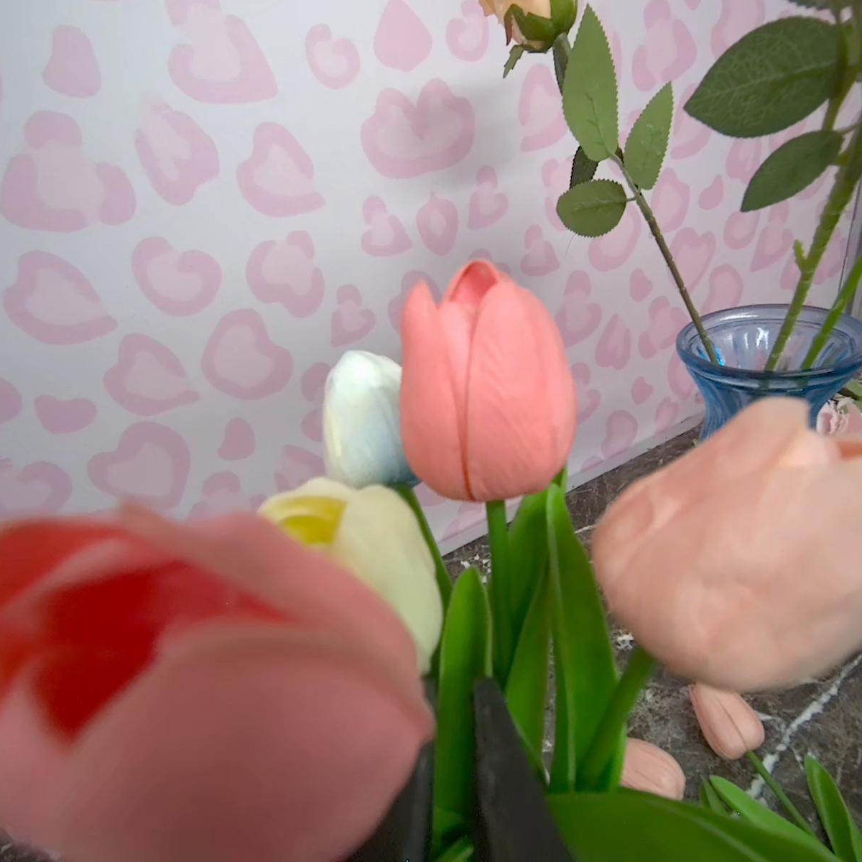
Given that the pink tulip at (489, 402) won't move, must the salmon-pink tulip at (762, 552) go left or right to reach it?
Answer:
Left.
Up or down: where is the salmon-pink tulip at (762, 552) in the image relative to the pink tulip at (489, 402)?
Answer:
Down.
